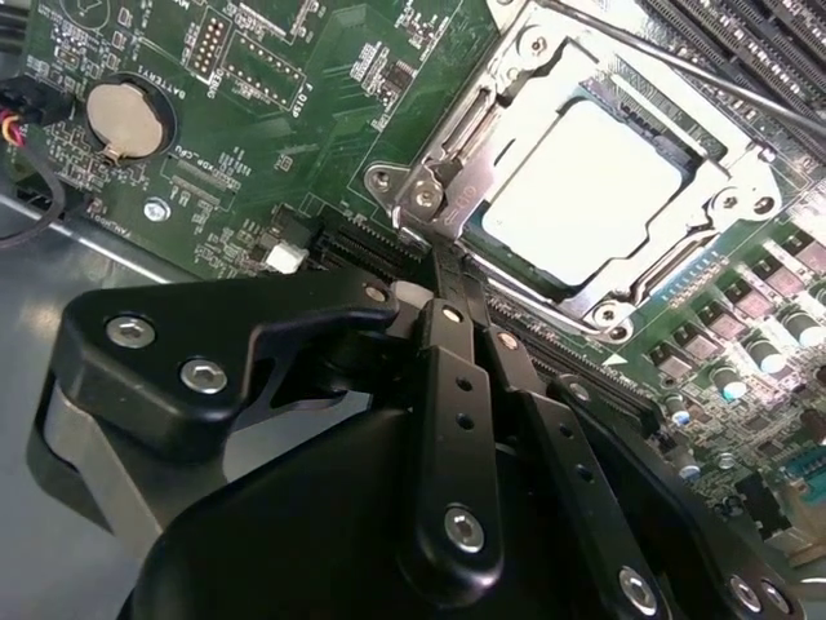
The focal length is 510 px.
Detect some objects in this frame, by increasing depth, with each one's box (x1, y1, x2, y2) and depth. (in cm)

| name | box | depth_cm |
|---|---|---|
| black cable connector | [0, 75, 75, 127] | 12.8 |
| green motherboard | [26, 0, 826, 502] | 13.7 |

